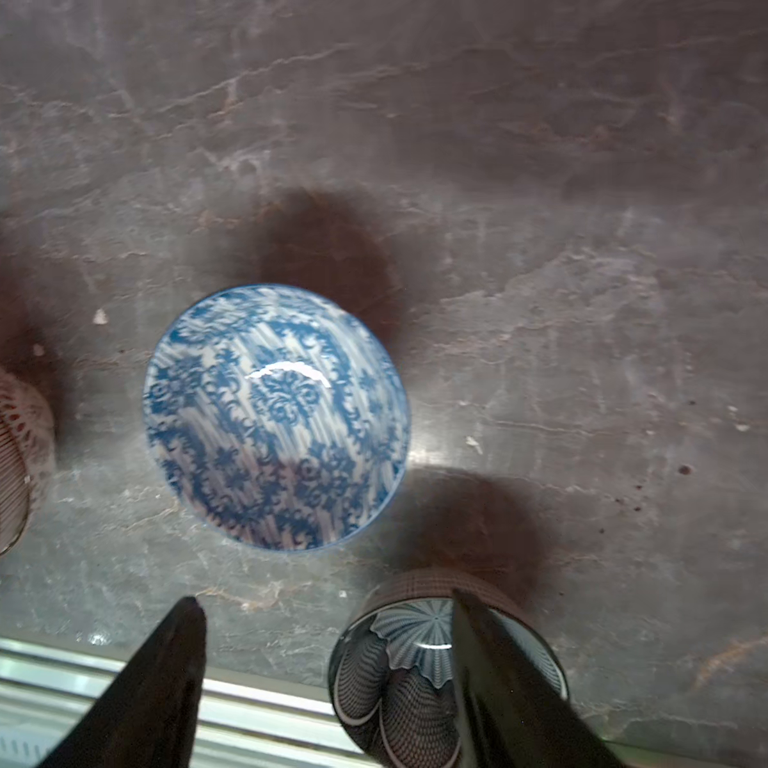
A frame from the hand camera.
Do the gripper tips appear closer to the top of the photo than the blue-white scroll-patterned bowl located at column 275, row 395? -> no
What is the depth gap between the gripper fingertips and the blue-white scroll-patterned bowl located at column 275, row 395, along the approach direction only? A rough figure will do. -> 14 cm
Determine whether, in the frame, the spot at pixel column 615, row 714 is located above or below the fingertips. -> below
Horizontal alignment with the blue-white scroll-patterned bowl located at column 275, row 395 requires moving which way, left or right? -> left
